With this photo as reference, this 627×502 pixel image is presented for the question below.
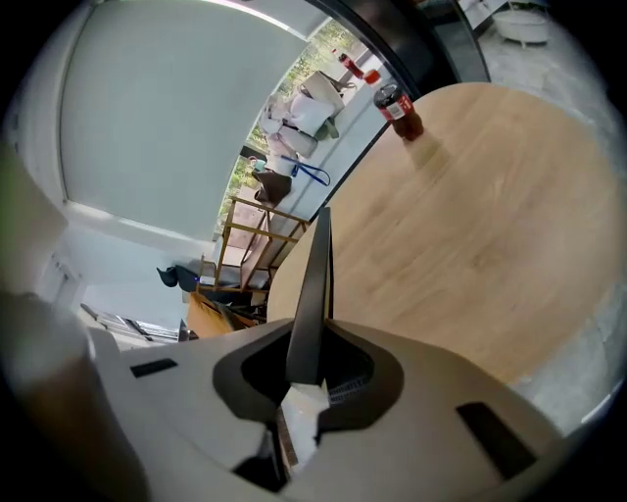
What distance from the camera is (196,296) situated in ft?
1.901

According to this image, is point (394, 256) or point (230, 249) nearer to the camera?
point (394, 256)

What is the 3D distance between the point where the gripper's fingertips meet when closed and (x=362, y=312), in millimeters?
187

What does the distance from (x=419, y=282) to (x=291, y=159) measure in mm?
935

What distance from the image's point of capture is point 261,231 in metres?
0.725

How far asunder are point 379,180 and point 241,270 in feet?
4.190

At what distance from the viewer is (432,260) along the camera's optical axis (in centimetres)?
18.4

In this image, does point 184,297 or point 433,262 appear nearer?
point 433,262

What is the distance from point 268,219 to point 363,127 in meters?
0.815

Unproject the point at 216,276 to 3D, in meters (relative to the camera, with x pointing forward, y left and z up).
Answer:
(0.847, 0.636, -0.175)

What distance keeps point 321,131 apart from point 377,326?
0.922 meters

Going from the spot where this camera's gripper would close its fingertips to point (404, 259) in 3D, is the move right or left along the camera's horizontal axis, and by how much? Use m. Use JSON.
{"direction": "right", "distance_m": 0.153}

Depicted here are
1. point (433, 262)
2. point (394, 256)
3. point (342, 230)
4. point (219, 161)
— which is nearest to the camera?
point (433, 262)

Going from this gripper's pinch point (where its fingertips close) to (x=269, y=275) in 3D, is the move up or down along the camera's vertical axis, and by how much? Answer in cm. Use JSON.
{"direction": "down", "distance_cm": 19.9}

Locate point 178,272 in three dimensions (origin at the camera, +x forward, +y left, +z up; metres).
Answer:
(0.970, 1.128, -0.192)

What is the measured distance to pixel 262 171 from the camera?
0.846 m

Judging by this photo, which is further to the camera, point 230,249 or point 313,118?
point 230,249

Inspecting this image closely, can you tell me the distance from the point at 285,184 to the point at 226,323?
0.836 m

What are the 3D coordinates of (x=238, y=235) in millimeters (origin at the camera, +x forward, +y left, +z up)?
(1244, 683, 119)

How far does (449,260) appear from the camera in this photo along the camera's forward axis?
0.540ft

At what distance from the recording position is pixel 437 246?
18.1 centimetres

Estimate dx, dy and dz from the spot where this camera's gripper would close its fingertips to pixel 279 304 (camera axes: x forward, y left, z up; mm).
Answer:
(399, 118, -146)

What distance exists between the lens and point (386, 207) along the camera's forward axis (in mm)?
266

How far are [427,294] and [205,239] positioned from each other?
5.442ft

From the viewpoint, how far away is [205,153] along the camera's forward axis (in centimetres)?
76.5

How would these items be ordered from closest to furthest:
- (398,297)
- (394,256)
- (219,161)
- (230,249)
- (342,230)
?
(398,297) → (394,256) → (342,230) → (219,161) → (230,249)

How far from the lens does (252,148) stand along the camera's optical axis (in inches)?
34.52
